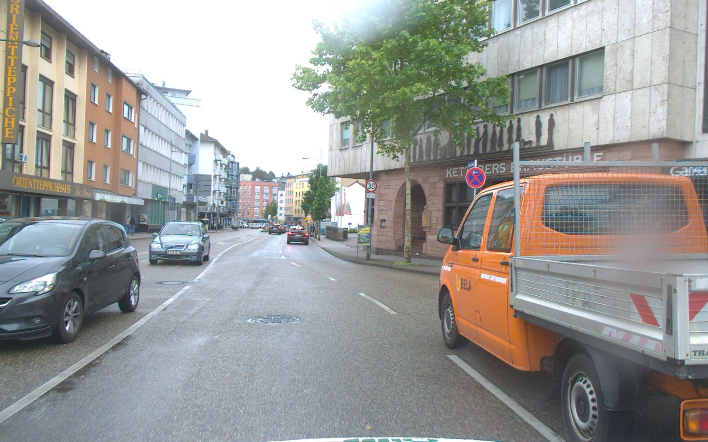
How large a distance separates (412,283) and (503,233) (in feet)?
30.5

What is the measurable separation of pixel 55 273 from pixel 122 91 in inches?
1857

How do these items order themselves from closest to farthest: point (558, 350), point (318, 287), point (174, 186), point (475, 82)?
point (558, 350) < point (318, 287) < point (475, 82) < point (174, 186)

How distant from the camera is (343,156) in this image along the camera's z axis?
37.2m

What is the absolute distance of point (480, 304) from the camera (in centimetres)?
611

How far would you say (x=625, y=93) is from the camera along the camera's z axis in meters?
19.2

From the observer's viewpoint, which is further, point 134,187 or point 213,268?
point 134,187

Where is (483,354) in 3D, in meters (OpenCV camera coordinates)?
(1.38, 1.47, 6.68)

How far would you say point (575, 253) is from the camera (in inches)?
183

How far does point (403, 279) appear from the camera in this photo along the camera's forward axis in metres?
15.7

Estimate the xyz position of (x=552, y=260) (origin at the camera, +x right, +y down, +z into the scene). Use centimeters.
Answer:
(148, 31, 456)

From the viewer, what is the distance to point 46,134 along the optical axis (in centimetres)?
3667

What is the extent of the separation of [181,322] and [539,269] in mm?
5870

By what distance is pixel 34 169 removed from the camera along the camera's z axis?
1342 inches

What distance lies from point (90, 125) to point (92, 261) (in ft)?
132

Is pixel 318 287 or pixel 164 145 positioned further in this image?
pixel 164 145

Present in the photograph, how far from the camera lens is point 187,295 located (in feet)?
39.2

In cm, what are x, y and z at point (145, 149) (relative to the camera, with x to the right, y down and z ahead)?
(-2137, -647, 5939)

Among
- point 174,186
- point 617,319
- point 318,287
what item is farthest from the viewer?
point 174,186

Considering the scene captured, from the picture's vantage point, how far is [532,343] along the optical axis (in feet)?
15.8

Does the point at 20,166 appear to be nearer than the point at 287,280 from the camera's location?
No

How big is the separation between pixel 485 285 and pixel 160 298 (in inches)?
295

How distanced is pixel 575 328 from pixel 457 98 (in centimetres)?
1974
